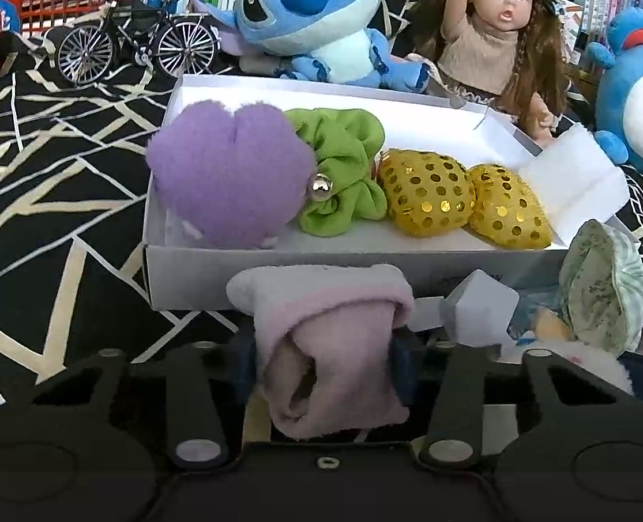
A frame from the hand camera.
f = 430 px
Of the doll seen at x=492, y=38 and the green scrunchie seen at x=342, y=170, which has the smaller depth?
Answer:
The closer one is the green scrunchie.
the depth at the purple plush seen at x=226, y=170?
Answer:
Its depth is about 7.6 inches.
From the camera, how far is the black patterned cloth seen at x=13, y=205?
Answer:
Close to 8.1 inches.
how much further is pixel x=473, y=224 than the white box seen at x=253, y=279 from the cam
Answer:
4.3 inches.
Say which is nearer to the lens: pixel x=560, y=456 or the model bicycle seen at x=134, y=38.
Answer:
Pixel x=560, y=456 is the nearer one.
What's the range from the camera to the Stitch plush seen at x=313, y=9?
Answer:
About 13.4 inches from the camera.
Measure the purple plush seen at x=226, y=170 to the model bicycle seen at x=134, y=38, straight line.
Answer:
Just about 12.2 inches.
